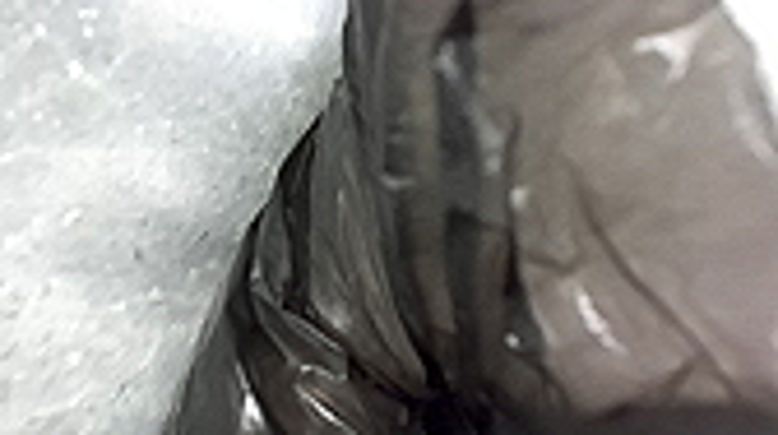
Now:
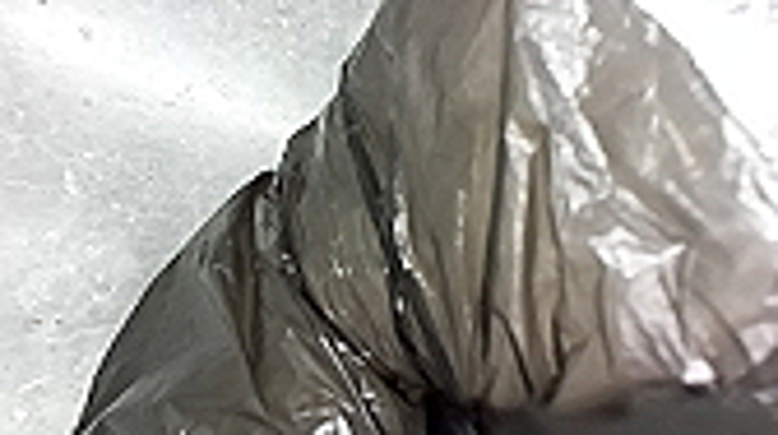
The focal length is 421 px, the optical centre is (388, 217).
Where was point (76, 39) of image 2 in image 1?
out of view
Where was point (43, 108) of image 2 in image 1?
out of view
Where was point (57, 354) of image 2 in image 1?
out of view
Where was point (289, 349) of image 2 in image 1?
out of view
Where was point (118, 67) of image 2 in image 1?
out of view
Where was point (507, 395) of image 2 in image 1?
out of view
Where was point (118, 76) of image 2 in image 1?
out of view
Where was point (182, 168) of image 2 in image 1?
out of view
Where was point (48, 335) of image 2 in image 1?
out of view
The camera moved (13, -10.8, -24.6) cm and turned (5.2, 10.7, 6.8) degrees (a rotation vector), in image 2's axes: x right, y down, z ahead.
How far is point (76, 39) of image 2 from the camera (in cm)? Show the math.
Match in image 1: out of view, so can't triangulate
Estimated depth ≈ 39.6 cm
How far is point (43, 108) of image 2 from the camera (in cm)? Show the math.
Match in image 1: out of view, so can't triangulate
Estimated depth ≈ 37.3 cm
